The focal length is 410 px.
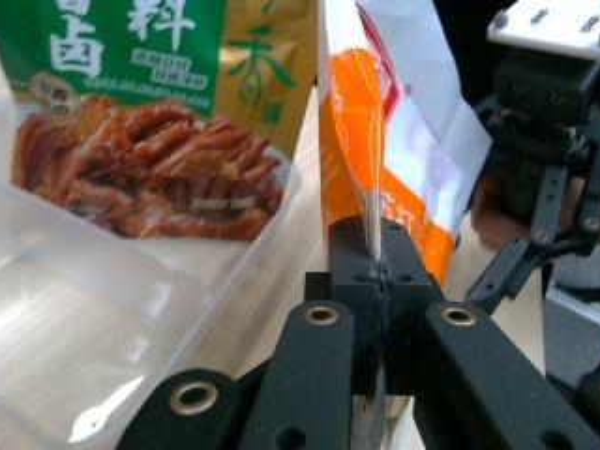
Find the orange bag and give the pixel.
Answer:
(381,141)

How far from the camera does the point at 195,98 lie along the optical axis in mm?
222

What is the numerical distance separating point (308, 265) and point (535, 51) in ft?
0.660

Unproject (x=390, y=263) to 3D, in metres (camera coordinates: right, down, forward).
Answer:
(0.020, 0.008, 0.088)

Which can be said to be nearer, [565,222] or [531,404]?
[531,404]

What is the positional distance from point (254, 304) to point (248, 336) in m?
0.024

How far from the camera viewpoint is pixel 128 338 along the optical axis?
23.6 cm

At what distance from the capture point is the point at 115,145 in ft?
0.747

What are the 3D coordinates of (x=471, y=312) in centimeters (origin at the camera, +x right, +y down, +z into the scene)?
(3.1, 1.6, 7.1)

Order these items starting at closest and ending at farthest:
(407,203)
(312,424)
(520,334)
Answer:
(312,424), (407,203), (520,334)

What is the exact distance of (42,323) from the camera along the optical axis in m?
0.231

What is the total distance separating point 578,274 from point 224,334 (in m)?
1.411

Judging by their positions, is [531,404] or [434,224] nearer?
[531,404]

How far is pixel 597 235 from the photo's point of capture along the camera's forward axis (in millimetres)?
180

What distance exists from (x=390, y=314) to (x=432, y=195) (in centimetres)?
10.1

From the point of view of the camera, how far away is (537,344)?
30.7cm

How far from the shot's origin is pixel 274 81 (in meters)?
0.232

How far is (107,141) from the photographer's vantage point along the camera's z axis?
22.6 cm
